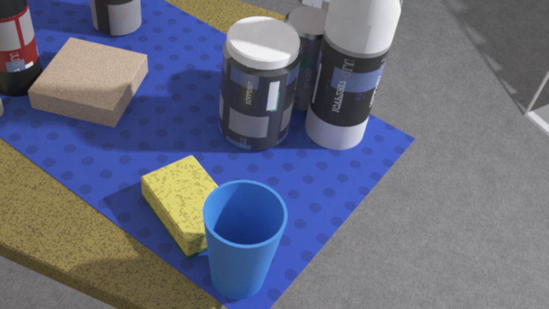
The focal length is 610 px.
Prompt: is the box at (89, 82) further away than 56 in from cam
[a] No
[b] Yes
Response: a

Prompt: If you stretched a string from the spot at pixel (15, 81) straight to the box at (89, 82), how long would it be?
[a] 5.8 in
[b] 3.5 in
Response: b

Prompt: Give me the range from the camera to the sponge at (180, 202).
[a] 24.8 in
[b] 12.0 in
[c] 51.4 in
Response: a

